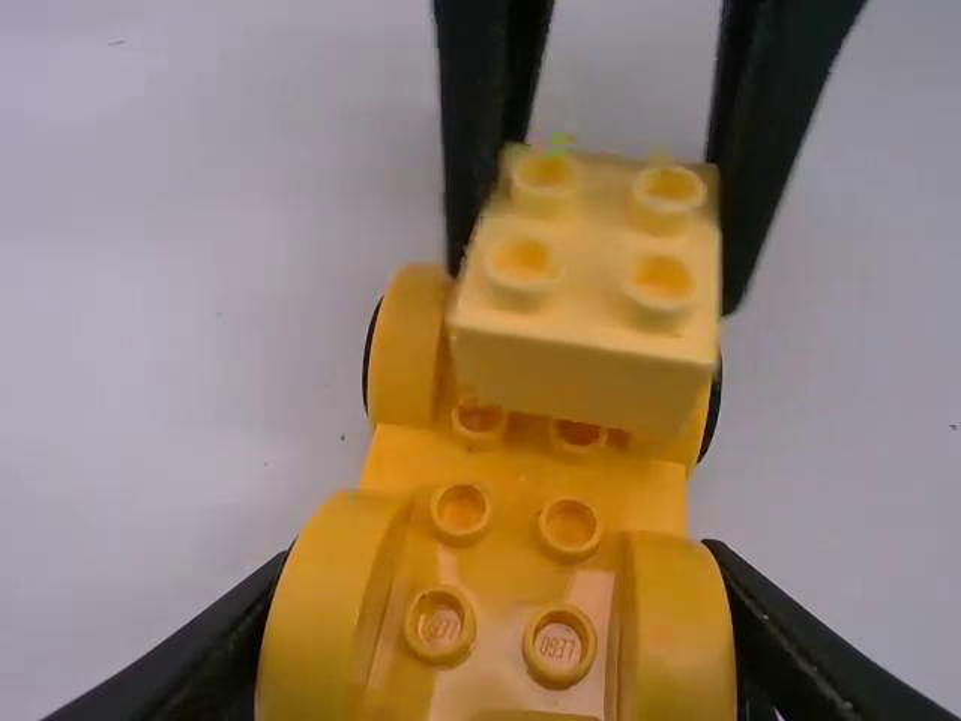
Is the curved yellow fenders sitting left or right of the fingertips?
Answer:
left
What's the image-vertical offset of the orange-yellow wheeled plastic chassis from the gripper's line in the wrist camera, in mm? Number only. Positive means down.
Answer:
-17
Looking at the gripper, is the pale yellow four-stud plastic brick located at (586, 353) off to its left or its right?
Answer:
right
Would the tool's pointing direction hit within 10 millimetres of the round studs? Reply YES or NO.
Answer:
NO
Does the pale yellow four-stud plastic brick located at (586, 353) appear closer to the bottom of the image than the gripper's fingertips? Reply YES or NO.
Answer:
NO
